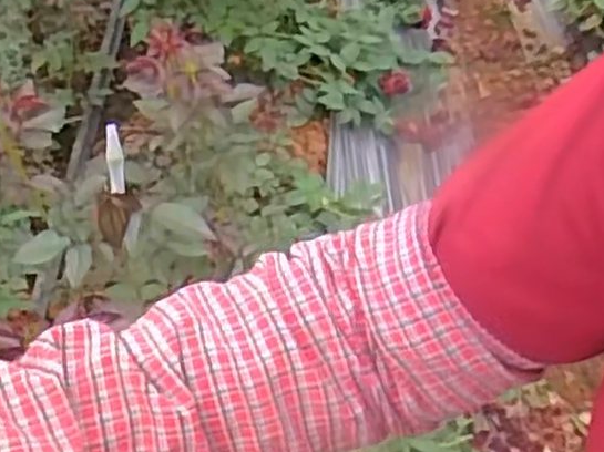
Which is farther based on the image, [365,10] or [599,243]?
[365,10]

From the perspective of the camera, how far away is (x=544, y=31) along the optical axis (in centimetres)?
216.2

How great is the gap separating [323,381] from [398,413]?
4.7 cm

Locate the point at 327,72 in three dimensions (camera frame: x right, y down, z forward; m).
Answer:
(0.048, -0.293, 1.569)

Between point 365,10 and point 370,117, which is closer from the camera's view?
point 370,117

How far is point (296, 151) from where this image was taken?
1.498 meters

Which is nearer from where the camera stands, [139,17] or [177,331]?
[177,331]

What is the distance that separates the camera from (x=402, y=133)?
164.6 cm

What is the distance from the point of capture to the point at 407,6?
6.024ft

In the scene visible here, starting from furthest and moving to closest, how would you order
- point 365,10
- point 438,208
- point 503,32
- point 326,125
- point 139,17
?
1. point 503,32
2. point 365,10
3. point 326,125
4. point 139,17
5. point 438,208

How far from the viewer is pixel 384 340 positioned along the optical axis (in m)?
0.400

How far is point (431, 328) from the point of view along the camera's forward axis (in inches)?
15.25

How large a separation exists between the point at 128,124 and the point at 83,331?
1.215 meters

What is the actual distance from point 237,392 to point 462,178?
0.467 ft

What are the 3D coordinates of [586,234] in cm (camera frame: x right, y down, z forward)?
(10.8, 0.3, 32.3)

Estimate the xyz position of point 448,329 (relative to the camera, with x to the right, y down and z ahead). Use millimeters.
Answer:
(66, 47, 386)

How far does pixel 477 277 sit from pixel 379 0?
5.087 feet

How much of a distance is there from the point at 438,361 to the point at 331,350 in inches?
1.96

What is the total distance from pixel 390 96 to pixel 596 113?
1.329 m

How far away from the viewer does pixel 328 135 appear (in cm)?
154.2

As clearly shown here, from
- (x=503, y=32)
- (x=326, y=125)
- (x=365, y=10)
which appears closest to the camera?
(x=326, y=125)

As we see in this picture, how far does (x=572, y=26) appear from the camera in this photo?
6.478 feet

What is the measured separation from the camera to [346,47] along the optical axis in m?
1.587
